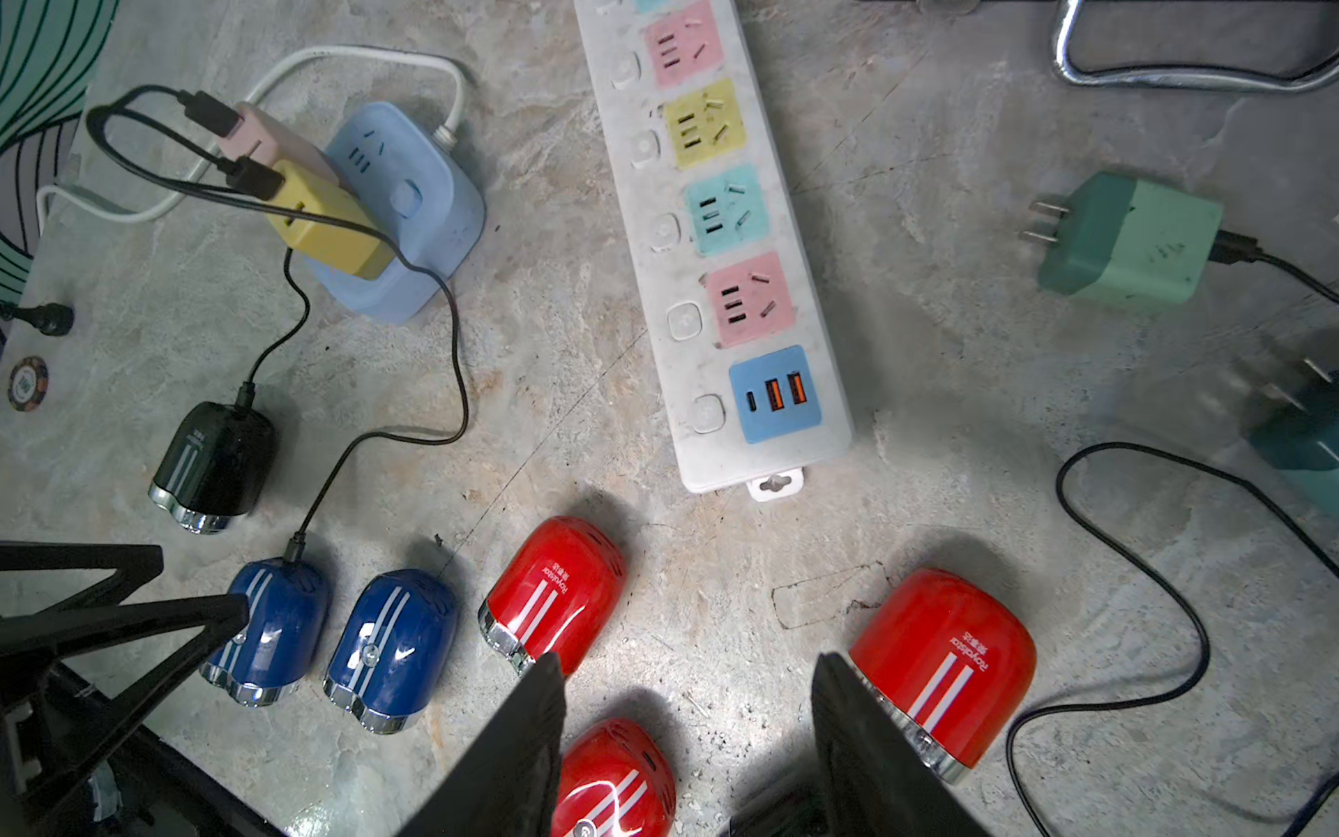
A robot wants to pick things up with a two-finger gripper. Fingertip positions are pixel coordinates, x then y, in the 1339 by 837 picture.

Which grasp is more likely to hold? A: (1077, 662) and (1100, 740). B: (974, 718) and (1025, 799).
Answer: A

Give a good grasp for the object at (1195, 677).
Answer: [[1106, 658], [1127, 737]]

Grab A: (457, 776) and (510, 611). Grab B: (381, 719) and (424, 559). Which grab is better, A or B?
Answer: B

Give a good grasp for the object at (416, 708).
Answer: [[354, 589], [465, 694]]

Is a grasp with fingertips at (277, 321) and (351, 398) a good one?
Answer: No

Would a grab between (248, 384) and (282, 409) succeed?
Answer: Yes

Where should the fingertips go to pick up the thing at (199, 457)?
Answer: [[220, 399], [282, 405]]

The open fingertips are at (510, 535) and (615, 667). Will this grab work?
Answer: Yes

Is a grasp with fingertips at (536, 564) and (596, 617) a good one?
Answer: No

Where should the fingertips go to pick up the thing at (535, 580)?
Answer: [[514, 539], [621, 645]]

